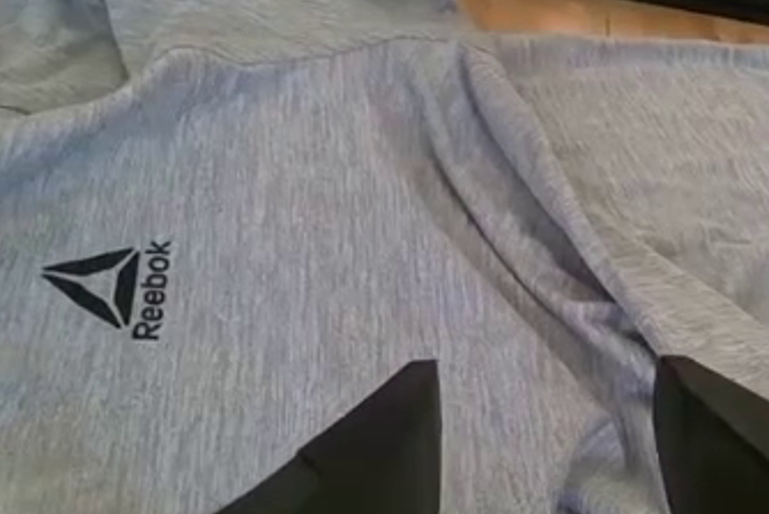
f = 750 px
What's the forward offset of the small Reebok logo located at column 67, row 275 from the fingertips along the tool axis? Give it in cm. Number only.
12.6
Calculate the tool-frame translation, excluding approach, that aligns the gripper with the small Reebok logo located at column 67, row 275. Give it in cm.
13.9 to the left, then 2.6 down
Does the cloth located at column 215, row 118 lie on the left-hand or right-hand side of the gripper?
left
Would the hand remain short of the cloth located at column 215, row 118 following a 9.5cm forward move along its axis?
Yes
